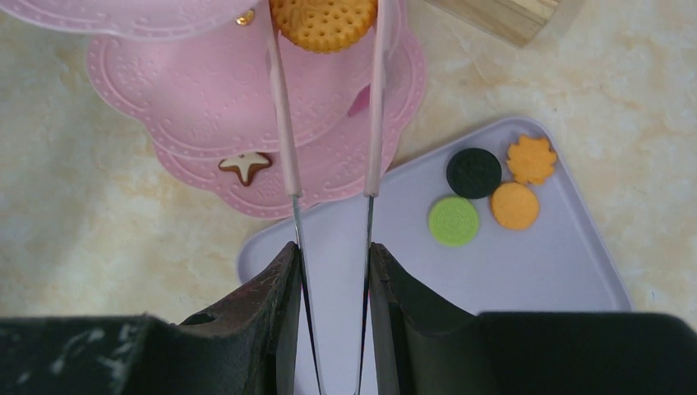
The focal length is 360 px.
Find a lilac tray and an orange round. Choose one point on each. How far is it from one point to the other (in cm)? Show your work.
Lilac tray: at (538, 269), depth ~ 31.8 cm
Orange round: at (514, 199), depth ~ 31.3 cm
Gap in the image plane ~ 6.8 cm
Depth gap = 31.8 - 31.3 = 0.5 cm
Total distance = sqrt(gap in the image plane**2 + depth gap**2) = sqrt(6.8**2 + 0.5**2) = 6.8 cm
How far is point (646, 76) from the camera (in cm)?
31.9
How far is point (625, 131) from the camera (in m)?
0.319
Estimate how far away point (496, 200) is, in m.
0.313
